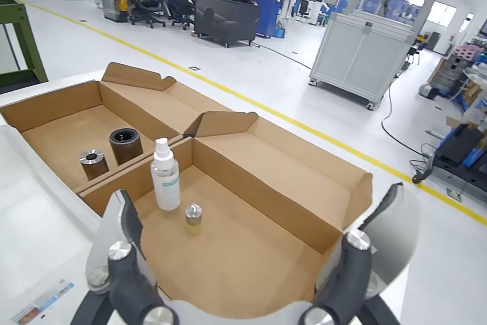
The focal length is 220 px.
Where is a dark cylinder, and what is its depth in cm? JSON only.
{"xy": [125, 145], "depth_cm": 37.7}
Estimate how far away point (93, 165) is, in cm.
35.9
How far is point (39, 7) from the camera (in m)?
3.295
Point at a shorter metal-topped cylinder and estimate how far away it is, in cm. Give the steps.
Pixel: (92, 164)
Edges: (83, 169), (104, 158)
Apparent size = √((104 - 83)² + (169 - 158)²) = 24 px
Actual size ≈ 3.8 cm
Distance = focal length · actual size / apparent size = 220 · 3.8 / 24 = 34.8 cm
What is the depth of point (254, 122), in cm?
59.0
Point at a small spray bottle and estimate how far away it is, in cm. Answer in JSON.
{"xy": [166, 181], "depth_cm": 32.2}
